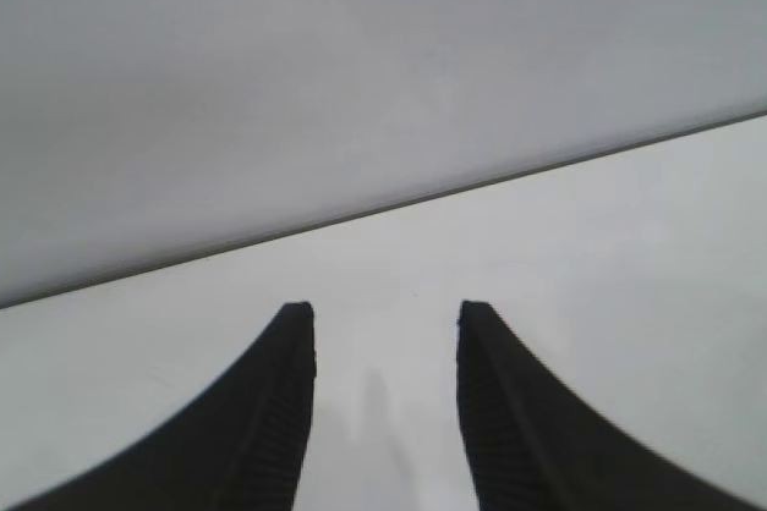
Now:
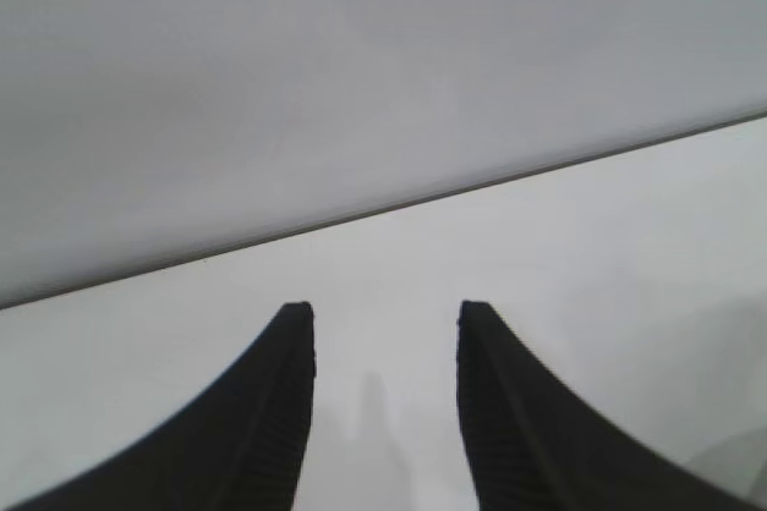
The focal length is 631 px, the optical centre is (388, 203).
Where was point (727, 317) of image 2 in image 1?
[728, 315]
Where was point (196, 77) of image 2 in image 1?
[196, 75]
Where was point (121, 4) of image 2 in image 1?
[121, 1]
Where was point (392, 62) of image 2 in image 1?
[392, 60]
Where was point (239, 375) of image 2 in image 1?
on the gripper
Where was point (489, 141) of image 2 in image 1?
[490, 139]
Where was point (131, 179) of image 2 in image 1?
[131, 177]
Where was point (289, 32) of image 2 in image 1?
[289, 29]
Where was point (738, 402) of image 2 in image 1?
[739, 400]
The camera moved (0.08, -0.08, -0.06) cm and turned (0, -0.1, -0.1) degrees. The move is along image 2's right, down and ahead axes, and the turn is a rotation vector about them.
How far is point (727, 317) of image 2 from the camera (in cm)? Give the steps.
In image 1: (728, 315)
Lens distortion: small
With the camera's turn undone = (728, 315) rotated by (0, 0.1, 0.1) degrees = (729, 316)
Shift in x = 729 - 727 = 2 px, too small to triangulate
Depth by eye ≈ 29.2 cm
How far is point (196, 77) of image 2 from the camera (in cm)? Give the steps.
In image 1: (196, 75)
Lens distortion: small
With the camera's turn undone = (196, 75) rotated by (0, 0.1, 0.1) degrees = (197, 75)
Shift in y = 75 - 77 = -2 px, too small to triangulate
Depth by eye ≈ 22.4 cm
